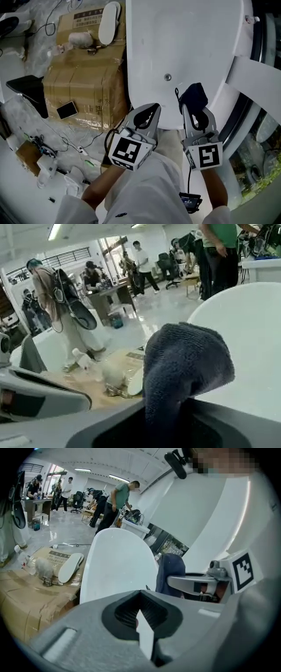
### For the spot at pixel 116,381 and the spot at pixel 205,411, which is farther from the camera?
spot at pixel 116,381

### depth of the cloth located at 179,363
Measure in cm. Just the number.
8.0

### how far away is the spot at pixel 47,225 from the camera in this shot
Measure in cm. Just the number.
287.8

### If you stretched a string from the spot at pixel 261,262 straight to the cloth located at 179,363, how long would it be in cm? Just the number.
108.5

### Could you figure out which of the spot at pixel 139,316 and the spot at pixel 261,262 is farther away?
spot at pixel 139,316

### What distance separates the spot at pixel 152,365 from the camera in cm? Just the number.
9.5

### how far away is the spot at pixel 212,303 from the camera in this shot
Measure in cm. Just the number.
75.4

